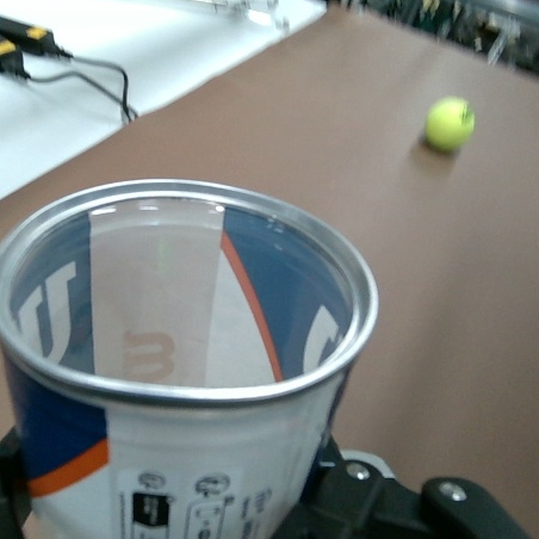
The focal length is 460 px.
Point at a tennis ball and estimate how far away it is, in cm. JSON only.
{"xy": [448, 128], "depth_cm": 66.3}
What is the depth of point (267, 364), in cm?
15.8
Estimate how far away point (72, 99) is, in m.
0.665
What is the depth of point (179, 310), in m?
0.161
